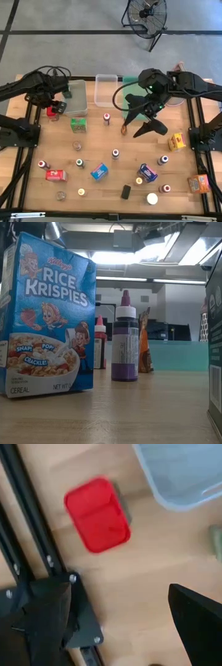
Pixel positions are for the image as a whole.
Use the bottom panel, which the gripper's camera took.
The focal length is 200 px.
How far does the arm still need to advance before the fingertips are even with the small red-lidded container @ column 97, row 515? 9.2 cm.
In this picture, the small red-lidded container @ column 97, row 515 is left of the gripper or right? Left.
